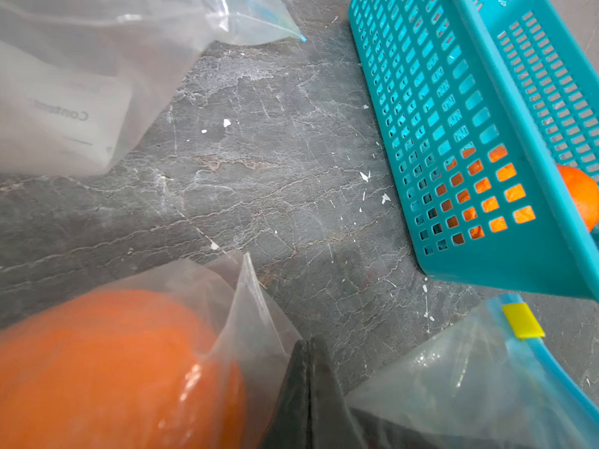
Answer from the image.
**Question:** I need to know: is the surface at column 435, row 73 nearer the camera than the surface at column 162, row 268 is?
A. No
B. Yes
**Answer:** A

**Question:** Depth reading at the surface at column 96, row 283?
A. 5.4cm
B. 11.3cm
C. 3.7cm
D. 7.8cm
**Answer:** B

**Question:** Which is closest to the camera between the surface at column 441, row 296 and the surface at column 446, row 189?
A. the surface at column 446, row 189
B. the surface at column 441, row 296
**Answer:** A

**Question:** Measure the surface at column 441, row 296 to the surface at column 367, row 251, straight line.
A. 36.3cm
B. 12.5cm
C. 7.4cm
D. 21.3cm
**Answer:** C

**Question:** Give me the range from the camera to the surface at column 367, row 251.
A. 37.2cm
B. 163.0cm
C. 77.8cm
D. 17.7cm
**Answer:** D

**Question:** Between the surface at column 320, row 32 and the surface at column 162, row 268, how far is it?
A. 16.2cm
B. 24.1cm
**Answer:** B

